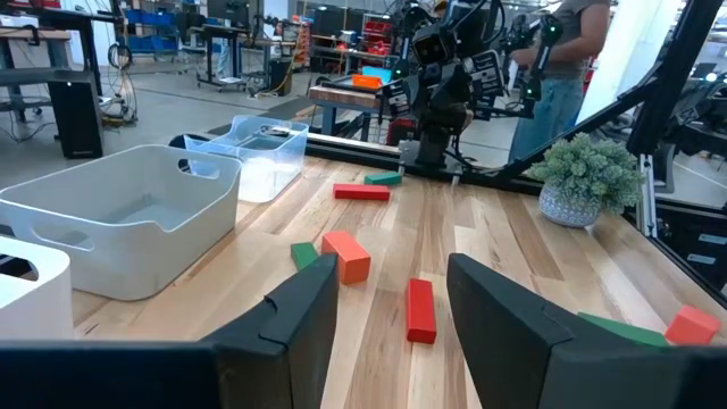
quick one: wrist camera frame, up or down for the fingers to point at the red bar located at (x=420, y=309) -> Down
